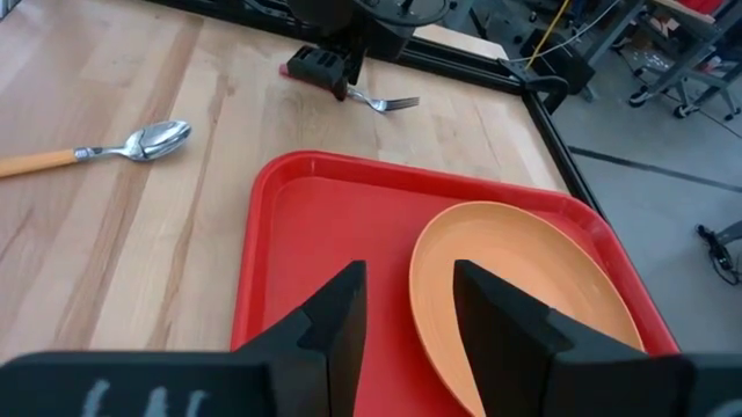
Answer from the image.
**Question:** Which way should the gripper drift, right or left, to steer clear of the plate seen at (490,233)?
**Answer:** Left

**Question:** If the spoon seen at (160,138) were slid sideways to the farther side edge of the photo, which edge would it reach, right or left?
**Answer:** Right

